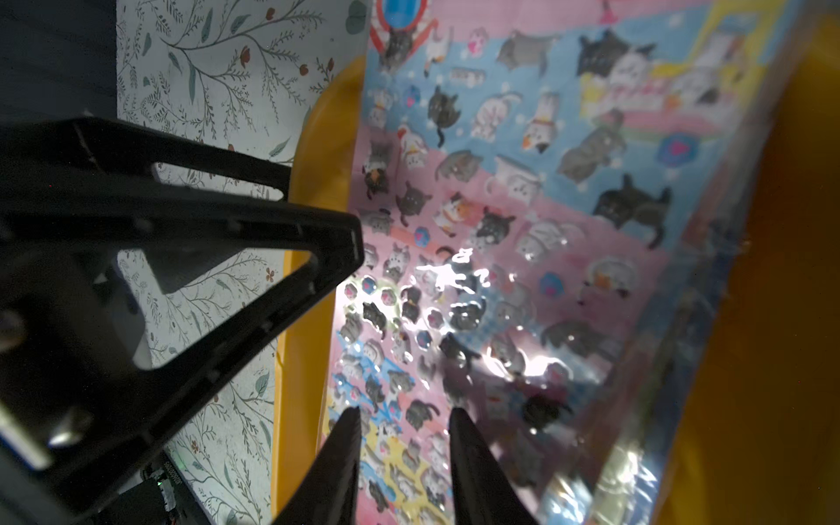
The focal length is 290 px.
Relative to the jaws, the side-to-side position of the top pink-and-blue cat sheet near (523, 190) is 2.9 cm right.
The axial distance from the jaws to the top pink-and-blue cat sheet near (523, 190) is 1.2 cm.
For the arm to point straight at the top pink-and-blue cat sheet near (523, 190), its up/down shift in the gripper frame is 6.9 cm up.
